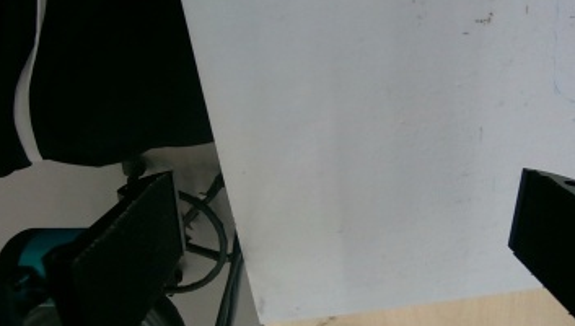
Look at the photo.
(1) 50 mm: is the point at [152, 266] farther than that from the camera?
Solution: yes
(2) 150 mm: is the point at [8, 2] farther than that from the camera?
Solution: yes
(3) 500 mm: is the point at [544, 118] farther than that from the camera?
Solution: no
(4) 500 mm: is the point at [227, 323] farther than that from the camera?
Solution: no
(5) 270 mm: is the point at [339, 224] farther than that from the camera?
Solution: yes
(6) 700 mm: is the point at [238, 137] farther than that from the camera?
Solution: no
